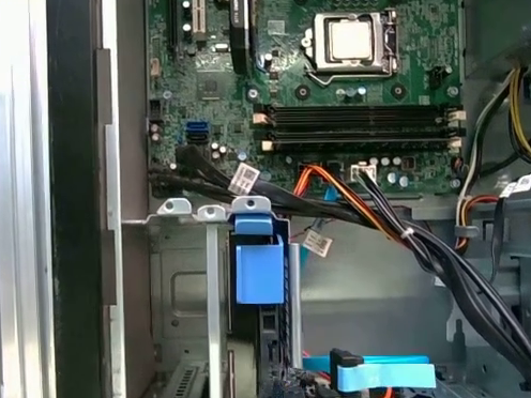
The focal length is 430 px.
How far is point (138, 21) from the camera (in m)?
0.311
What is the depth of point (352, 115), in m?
0.324
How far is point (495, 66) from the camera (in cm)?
32.0
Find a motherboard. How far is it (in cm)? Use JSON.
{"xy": [283, 71], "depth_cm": 33.0}
